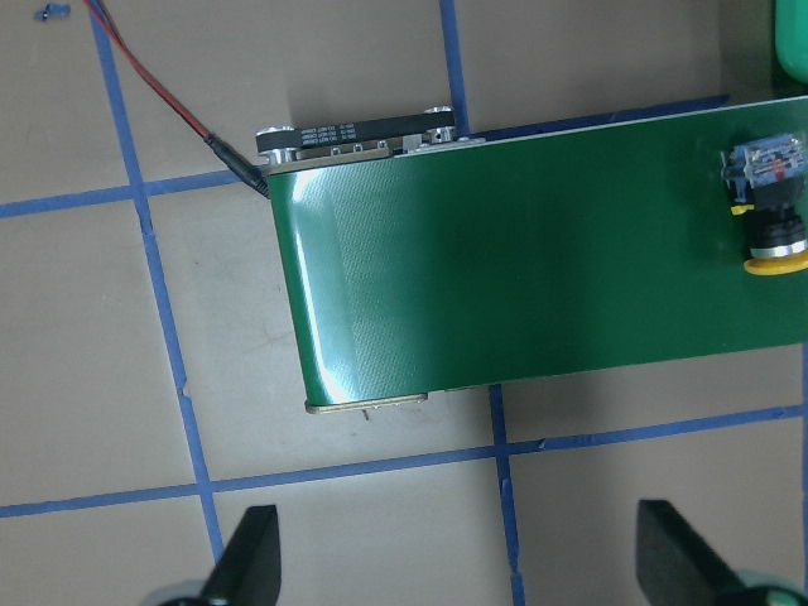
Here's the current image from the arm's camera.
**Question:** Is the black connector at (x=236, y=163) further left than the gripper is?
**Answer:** Yes

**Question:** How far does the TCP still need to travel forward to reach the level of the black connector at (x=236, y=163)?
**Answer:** 270 millimetres

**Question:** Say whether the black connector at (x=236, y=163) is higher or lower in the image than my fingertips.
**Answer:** Higher

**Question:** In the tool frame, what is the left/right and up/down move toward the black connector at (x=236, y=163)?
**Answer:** 135 millimetres to the left, then 128 millimetres up

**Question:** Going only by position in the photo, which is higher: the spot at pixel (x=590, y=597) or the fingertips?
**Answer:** The fingertips

